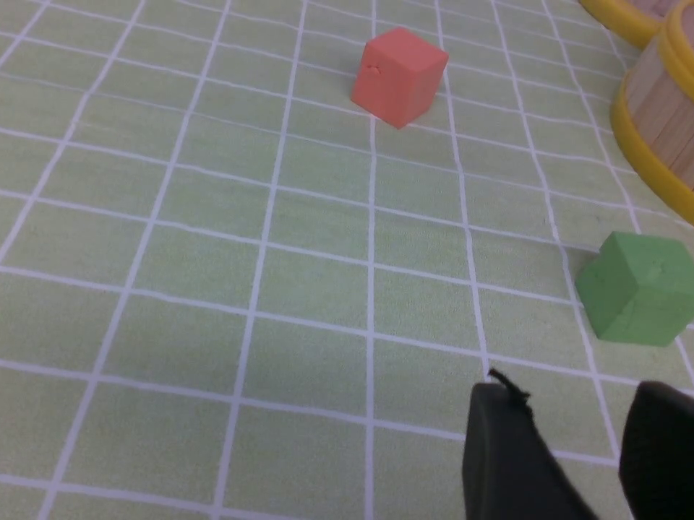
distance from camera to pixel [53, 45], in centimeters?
34.1 centimetres
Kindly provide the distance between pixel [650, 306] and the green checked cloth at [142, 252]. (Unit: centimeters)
20.9 centimetres
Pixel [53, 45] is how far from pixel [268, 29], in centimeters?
13.1 centimetres
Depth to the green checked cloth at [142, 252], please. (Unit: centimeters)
25.8 centimetres
